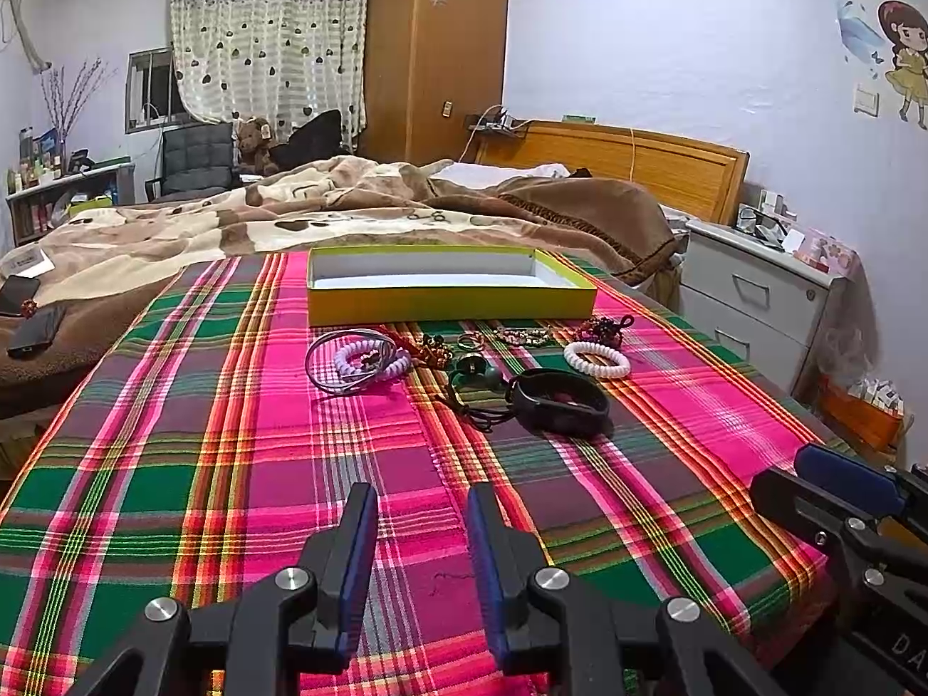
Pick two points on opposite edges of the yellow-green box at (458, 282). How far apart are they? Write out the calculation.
True span: about 30.1 cm
Endpoints: (308, 287), (586, 278)
Span in pixels = sqrt((586 - 308)^2 + (287 - 278)^2) = 278 px
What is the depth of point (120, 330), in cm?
49.9
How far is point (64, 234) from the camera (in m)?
0.83
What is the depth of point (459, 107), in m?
1.99
